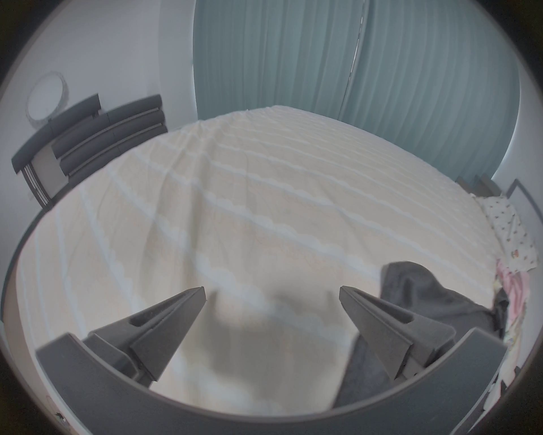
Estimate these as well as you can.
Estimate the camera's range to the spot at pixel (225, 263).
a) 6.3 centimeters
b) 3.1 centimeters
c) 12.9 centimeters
c
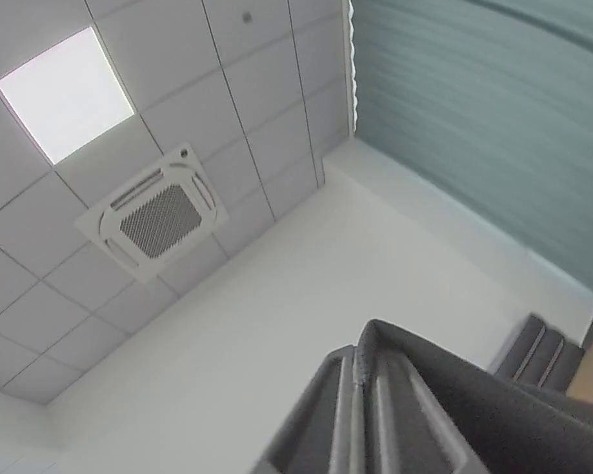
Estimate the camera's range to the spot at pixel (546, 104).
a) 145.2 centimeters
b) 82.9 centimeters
a
